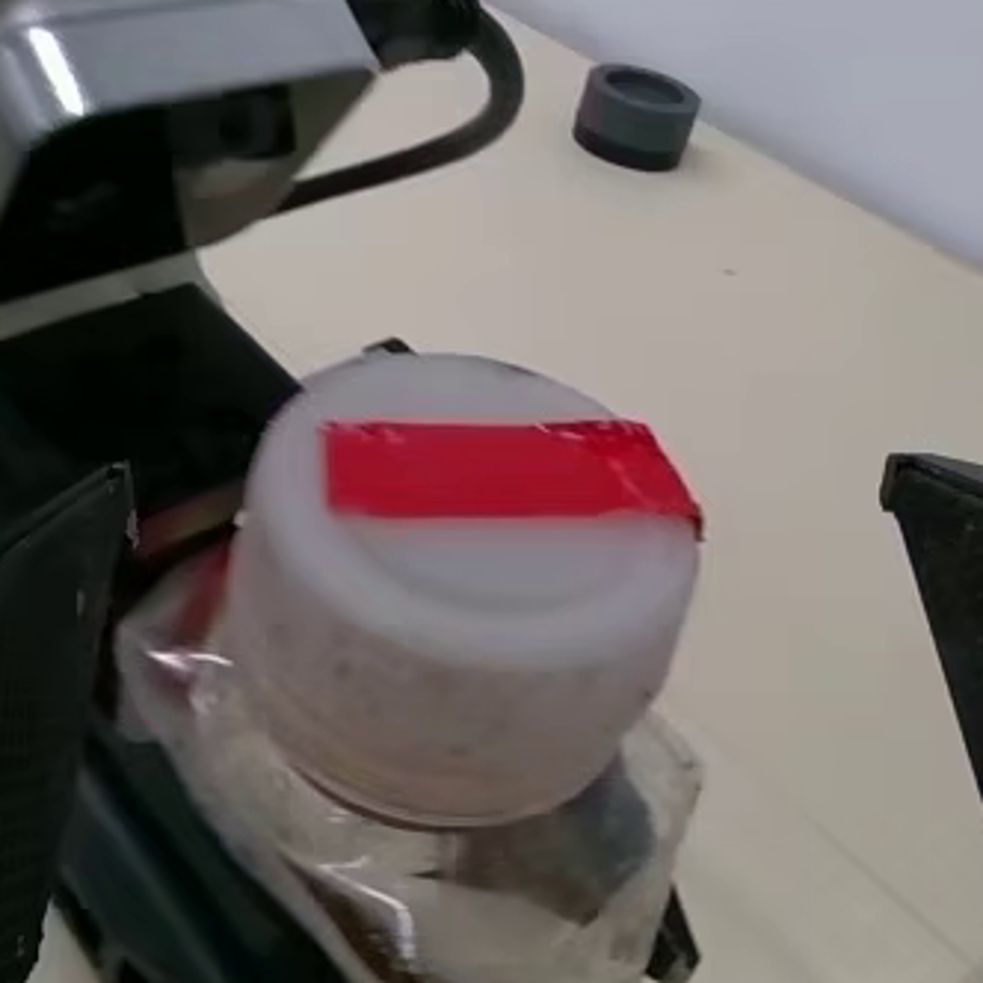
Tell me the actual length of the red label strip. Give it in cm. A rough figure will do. 3 cm.
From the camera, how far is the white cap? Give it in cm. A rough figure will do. 9 cm.
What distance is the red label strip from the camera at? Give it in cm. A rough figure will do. 10 cm.
